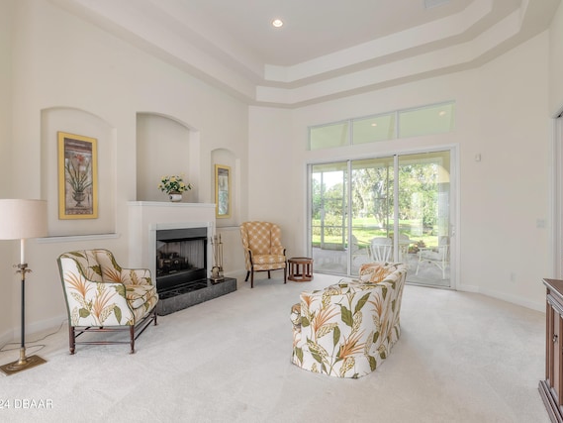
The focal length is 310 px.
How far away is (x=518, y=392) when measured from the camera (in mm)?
2234

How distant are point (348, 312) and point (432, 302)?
279cm

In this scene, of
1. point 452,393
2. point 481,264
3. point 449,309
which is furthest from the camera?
point 481,264

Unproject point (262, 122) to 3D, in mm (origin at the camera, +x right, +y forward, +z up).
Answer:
(-413, 6840, 1993)

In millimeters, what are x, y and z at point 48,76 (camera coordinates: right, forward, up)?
(-2664, 3590, 1546)

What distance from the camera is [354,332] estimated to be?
2.44m

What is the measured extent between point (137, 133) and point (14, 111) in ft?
5.48

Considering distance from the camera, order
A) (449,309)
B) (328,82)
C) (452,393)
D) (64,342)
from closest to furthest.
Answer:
(452,393) < (64,342) < (449,309) < (328,82)

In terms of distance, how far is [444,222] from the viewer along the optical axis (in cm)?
534

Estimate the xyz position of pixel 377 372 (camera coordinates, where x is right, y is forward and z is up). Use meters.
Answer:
(0.81, 2.53, -1.35)

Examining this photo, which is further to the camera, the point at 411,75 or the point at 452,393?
the point at 411,75

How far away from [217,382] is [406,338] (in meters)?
2.01

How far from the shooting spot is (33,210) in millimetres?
2666

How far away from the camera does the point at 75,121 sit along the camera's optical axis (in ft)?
12.9

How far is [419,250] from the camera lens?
5593 millimetres

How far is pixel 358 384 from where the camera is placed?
2.37 meters

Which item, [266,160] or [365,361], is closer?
[365,361]

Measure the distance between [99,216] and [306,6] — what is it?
4.17 meters

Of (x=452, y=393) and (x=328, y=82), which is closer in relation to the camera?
(x=452, y=393)

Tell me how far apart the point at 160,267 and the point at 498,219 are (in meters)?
5.26

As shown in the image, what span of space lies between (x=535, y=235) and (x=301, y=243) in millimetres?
4161

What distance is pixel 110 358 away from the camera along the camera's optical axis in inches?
113

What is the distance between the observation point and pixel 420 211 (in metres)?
5.53
